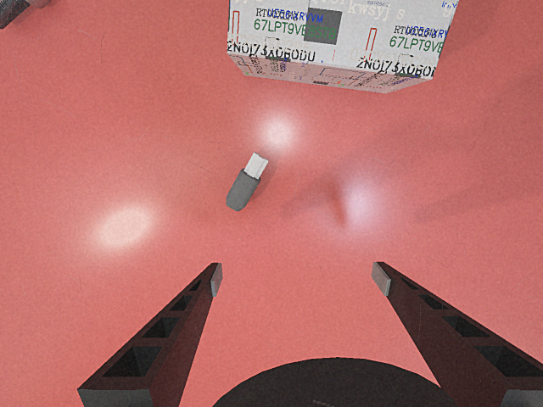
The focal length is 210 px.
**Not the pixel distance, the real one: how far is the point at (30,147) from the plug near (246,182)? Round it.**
17 cm

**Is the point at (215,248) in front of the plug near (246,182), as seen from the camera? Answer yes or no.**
No

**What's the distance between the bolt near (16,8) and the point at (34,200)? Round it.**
13 cm

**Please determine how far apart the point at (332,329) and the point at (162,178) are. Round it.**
21 cm

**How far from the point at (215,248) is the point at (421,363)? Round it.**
24 cm

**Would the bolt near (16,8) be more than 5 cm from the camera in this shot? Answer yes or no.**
Yes

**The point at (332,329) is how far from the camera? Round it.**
21 cm

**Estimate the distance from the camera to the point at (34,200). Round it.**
18 cm

